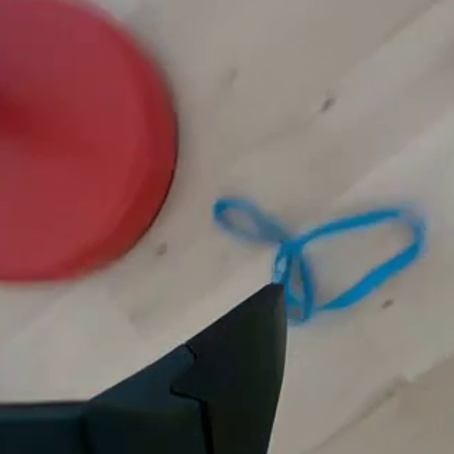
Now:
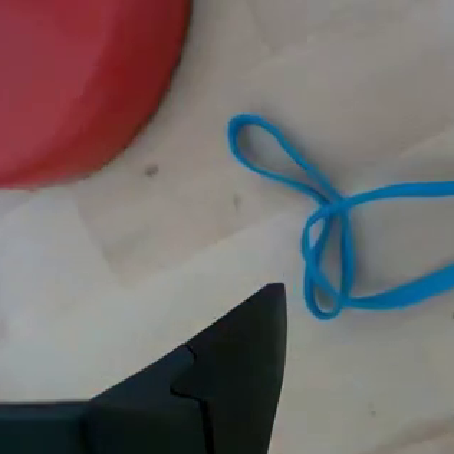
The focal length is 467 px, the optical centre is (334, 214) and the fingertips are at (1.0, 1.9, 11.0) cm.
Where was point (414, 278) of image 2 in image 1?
[353, 284]
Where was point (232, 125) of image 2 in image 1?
[215, 208]
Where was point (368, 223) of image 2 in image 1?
[315, 254]
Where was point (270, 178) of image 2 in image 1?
[245, 238]
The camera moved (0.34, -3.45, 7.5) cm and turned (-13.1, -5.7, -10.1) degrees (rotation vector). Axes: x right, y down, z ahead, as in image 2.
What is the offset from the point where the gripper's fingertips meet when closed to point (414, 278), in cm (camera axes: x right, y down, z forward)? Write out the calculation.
Match in image 1: (353, 284)
Lens distortion: small
Without the rotation = (353, 284) rotated by (13.1, 5.7, 10.1) degrees = (396, 184)
Disparity in y = 184 − 278 = -94 px
Pixels from centre = 184 − 214 = -30 px
Depth = (focal length × move down − pixels from centre × move ahead) ÷ disparity = (467 × (-3.45) − (-30) × 7.5) ÷ (-94) = (-1611.15 − (-225)) ÷ (-94) = -1386.15 ÷ (-94) = 14.7 cm
Right of the camera = (x − centre x) × depth ÷ focal length = (414 − 334) × 14.7 ÷ 467 = 2.5 cm
Down from the camera = (y − centre y) × depth ÷ focal length = (278 − 214) × 14.7 ÷ 467 = 2.0 cm
From the fingertips = (right, down, depth) − fingertips = (2.5, 2.0, 14.7) − (1.0, 1.9, 11.0) = (1.5, 0.1, 3.7) cm
Would closing now pinch that exact spot? no
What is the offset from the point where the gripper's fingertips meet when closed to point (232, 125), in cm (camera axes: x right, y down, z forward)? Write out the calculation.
Match in image 1: (215, 208)
Lens distortion: small
Without the rotation = (215, 208) rotated by (13.1, 5.7, 10.1) degrees = (273, 83)
Disparity in y = 83 − 125 = -42 px
Pixels from centre = 83 − 214 = -131 px
Depth = (focal length × move down − pixels from centre × move ahead) ÷ disparity = (467 × (-3.45) − (-131) × 7.5) ÷ (-42) = (-1611.15 − (-982.5)) ÷ (-42) = -628.65 ÷ (-42) = 15.0 cm
Right of the camera = (x − centre x) × depth ÷ focal length = (232 − 334) × 15.0 ÷ 467 = -3.3 cm
Down from the camera = (y − centre y) × depth ÷ focal length = (125 − 214) × 15.0 ÷ 467 = -2.9 cm
From the fingertips = (right, down, depth) − fingertips = (-3.3, -2.9, 15.0) − (1.0, 1.9, 11.0) = (-4.3, -4.8, 4.0) cm
Would closing now pinch that exact spot? no
